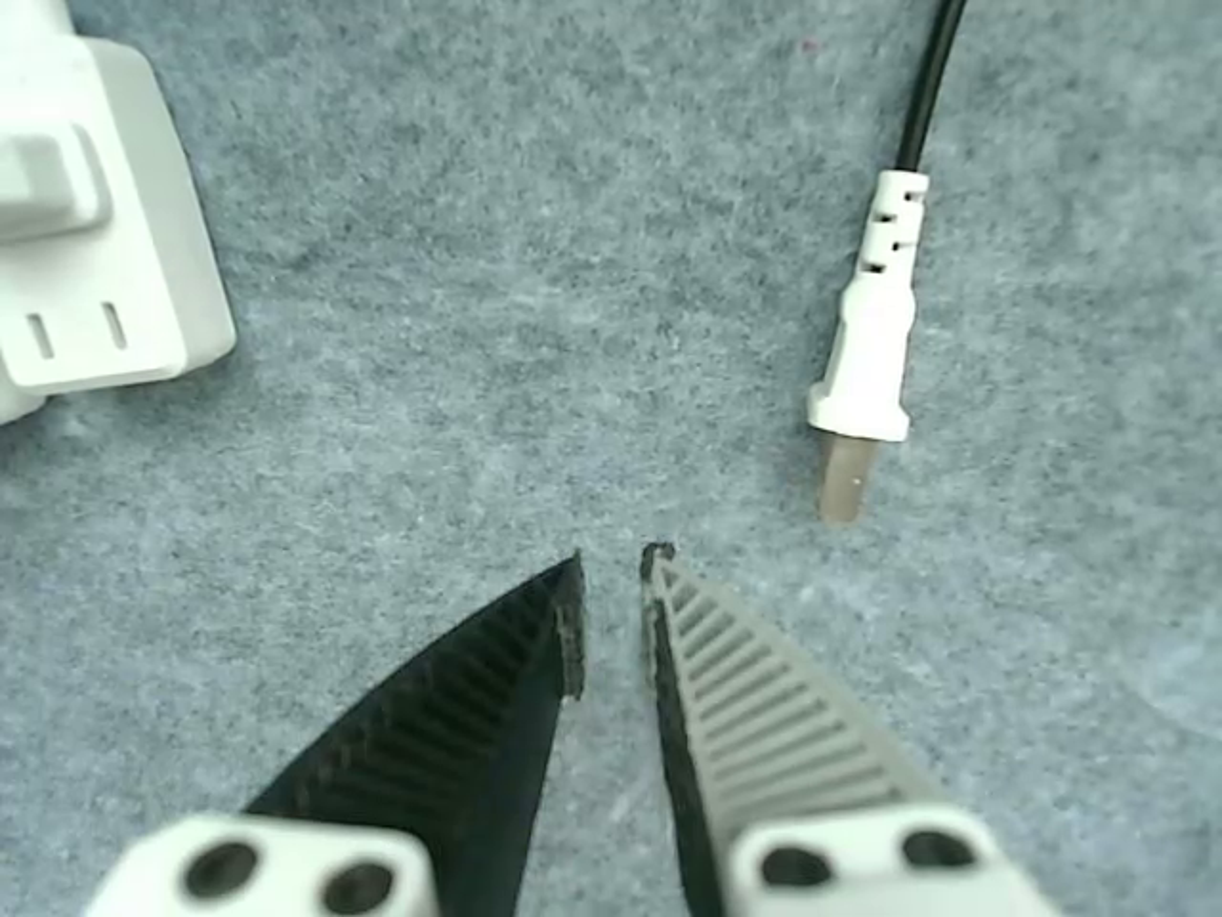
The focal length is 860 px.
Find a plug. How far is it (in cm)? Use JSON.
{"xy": [854, 405], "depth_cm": 12.6}
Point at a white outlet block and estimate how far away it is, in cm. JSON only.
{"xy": [111, 295], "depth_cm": 12.6}
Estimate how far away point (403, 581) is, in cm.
16.6
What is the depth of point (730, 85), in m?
0.129
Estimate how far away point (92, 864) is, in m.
0.203
